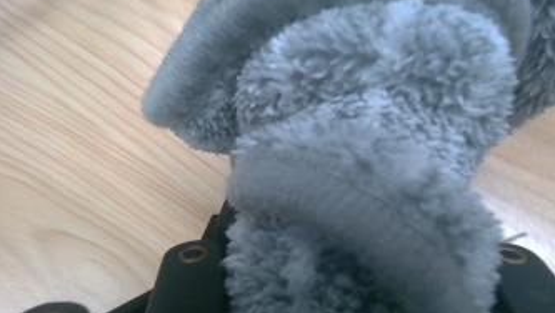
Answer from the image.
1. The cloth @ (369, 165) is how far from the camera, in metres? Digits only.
0.06
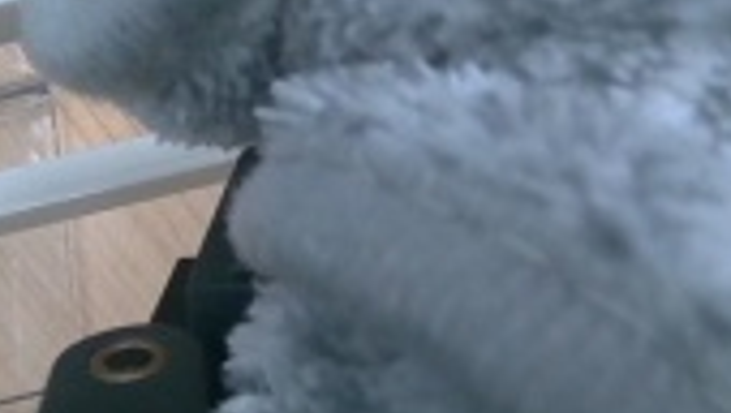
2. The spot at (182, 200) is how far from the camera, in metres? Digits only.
0.22
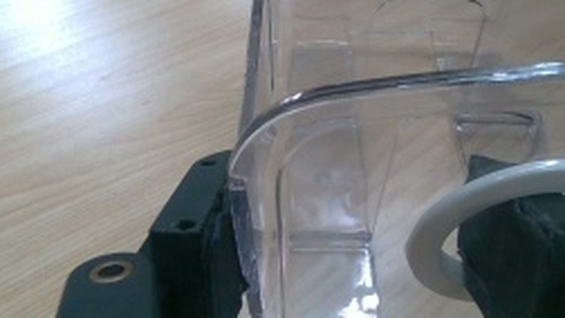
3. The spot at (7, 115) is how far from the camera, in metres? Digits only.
0.29
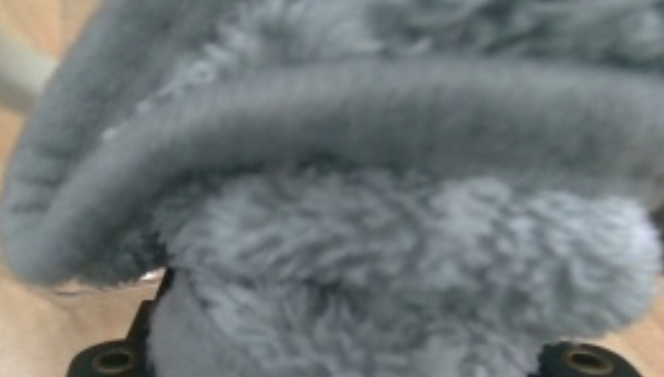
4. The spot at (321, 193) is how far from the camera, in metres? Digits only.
0.06
